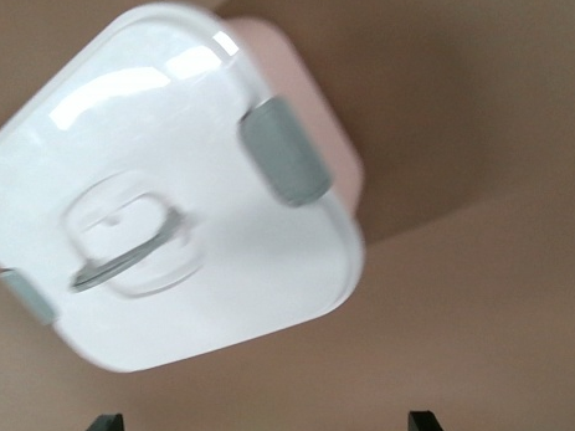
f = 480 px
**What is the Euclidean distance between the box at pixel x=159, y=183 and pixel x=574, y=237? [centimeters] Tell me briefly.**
The distance from the box at pixel x=159, y=183 to pixel x=574, y=237 is 35.1 cm.

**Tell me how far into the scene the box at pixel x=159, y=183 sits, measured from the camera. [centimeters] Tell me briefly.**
Relative to the camera, the box at pixel x=159, y=183 sits at a depth of 33.7 cm.

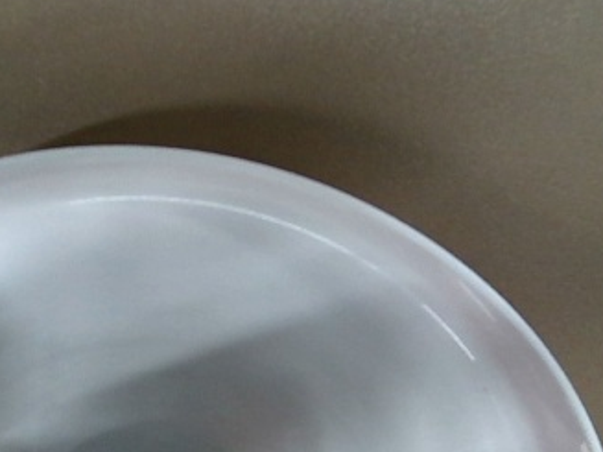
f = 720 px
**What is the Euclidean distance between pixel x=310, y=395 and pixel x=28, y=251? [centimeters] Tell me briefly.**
The distance from pixel x=310, y=395 to pixel x=28, y=251 is 6.3 cm.

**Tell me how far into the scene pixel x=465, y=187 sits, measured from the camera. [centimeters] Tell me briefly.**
Relative to the camera, pixel x=465, y=187 sits at a depth of 13.9 cm.

